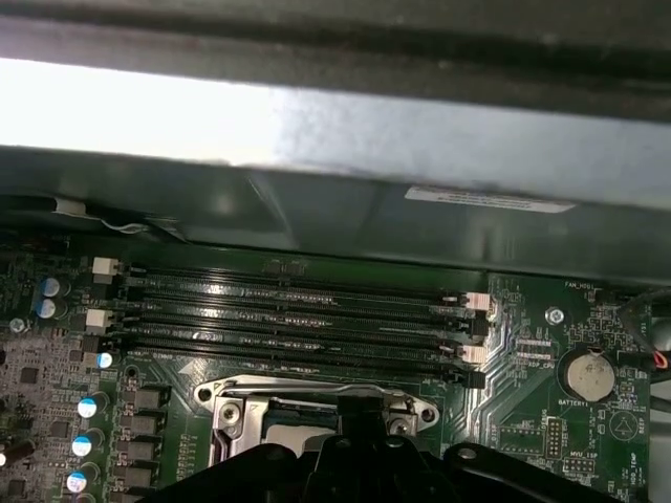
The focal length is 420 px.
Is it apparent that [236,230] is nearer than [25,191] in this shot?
No

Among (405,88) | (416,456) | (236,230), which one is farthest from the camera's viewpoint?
(236,230)

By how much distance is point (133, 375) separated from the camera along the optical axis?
174mm

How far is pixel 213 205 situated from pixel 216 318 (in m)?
0.067

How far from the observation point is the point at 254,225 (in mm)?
148

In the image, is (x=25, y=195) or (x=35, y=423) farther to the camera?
(x=35, y=423)

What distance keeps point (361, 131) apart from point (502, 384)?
0.173 metres

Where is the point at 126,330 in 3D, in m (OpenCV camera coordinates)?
(-0.086, 0.031, 0.172)

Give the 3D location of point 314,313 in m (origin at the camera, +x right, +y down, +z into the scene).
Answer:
(-0.008, 0.024, 0.176)

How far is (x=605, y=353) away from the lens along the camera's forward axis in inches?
6.81

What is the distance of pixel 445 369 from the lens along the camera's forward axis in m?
0.173

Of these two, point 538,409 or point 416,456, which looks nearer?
point 416,456

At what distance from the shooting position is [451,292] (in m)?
0.177

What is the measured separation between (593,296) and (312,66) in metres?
0.191

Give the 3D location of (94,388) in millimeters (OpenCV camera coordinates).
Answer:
(-100, 56, 173)

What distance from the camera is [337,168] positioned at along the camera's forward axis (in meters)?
0.031

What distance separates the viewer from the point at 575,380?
0.171 m

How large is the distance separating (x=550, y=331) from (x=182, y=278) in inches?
6.29

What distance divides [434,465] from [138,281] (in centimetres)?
13.2

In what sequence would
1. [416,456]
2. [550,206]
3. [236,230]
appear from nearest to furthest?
1. [550,206]
2. [416,456]
3. [236,230]

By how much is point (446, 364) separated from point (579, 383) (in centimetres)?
5.6

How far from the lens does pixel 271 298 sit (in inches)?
6.95

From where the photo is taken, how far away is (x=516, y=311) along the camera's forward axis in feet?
0.589
